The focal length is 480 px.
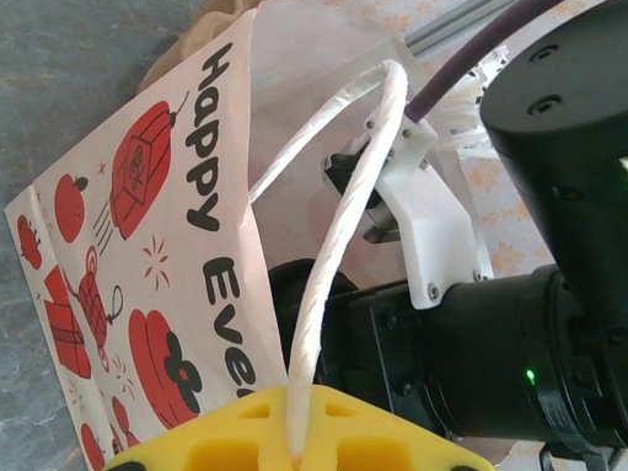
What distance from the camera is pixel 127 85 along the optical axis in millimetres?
427

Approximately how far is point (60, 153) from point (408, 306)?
1.023 feet

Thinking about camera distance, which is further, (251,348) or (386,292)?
(386,292)

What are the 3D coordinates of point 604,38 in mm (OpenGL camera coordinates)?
(62, 42, -105)

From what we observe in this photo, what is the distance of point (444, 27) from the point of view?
834 mm

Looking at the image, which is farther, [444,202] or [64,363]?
[64,363]

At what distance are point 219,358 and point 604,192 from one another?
0.363ft

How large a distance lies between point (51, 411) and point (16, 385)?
0.029 m

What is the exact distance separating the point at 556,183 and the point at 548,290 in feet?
0.206

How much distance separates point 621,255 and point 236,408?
8.4 centimetres

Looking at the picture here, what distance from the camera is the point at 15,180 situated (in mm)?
334

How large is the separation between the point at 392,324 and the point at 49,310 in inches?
9.55

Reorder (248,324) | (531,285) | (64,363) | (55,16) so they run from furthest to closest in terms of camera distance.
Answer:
(55,16) → (64,363) → (531,285) → (248,324)

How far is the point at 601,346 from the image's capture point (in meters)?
0.137

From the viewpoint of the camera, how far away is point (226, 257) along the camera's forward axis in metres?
0.140

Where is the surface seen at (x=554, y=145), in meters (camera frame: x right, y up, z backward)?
(0.045, 0.017, -0.093)

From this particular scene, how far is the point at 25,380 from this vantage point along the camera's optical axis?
12.12 inches

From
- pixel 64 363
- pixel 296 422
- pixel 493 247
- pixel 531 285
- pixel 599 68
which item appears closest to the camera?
pixel 296 422

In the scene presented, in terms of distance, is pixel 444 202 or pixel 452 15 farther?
pixel 452 15

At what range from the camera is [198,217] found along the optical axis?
0.150m

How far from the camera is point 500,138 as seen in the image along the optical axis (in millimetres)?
104

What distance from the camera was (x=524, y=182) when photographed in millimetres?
107

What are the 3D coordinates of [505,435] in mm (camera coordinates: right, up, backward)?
(63, -66, -161)
